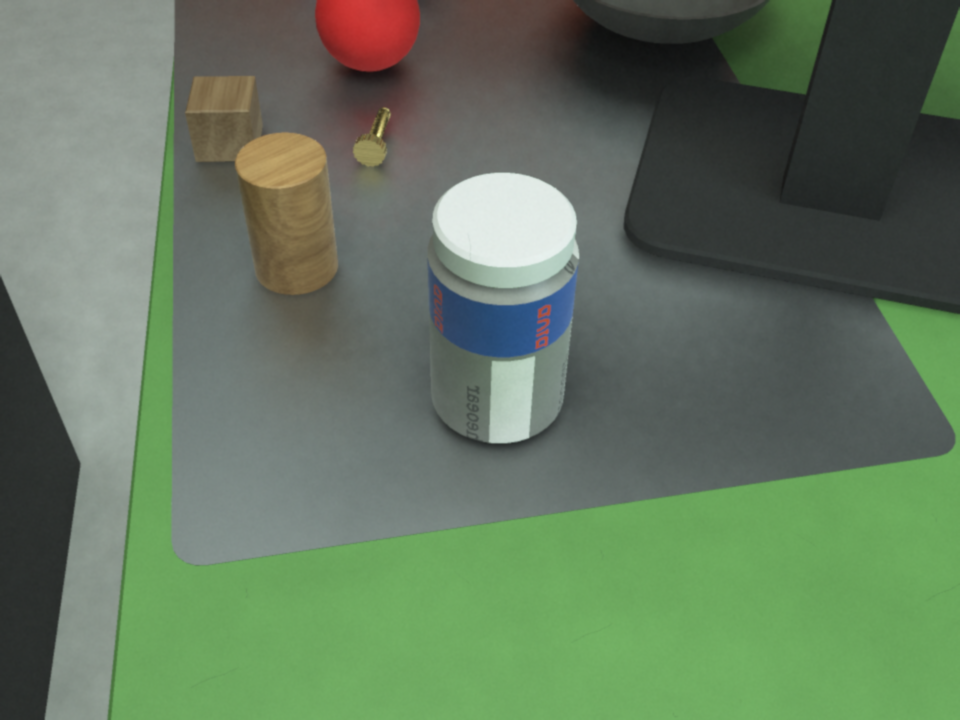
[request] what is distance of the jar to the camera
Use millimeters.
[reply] Approx. 430 mm.
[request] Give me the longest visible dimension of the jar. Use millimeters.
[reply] Approx. 122 mm.
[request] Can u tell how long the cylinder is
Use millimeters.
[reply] Approx. 83 mm.
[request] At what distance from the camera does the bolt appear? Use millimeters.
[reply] Approx. 628 mm.
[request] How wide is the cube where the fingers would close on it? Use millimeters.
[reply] Approx. 44 mm.
